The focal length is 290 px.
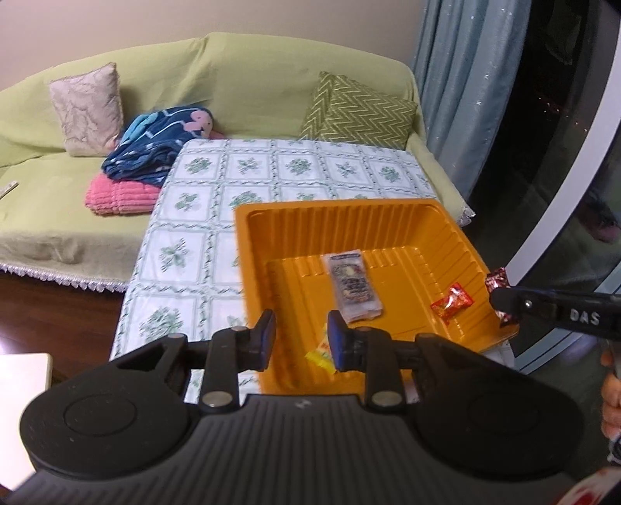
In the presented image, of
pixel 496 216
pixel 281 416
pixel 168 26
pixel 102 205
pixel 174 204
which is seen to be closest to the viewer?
pixel 281 416

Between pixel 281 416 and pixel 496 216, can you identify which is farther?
pixel 496 216

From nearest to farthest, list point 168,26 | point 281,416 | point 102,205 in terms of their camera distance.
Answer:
point 281,416
point 102,205
point 168,26

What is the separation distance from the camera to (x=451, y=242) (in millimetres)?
335

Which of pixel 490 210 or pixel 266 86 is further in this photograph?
pixel 490 210

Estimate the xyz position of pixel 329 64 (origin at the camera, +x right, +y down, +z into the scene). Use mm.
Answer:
(110, -736, 1007)

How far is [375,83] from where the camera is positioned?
1.048 m

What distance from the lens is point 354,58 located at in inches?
40.19

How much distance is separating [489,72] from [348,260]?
0.908m

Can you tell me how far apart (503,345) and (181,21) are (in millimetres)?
1546

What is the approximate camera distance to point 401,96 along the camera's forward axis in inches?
42.71

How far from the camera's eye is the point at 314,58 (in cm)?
99.4

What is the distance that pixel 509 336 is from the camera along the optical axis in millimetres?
232

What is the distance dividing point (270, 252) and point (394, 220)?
16.2 cm

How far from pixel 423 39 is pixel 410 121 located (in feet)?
1.510

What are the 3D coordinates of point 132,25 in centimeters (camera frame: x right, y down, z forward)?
(-80.6, -104.3, 88.0)

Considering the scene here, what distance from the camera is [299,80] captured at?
40.31 inches

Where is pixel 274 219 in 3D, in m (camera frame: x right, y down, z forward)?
(-0.031, -0.029, 0.316)

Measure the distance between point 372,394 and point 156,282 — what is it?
0.969 ft

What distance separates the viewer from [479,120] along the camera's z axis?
0.814m

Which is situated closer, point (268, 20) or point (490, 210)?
point (268, 20)

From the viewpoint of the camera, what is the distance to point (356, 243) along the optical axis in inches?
14.35

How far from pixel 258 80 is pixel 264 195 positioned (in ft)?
2.746
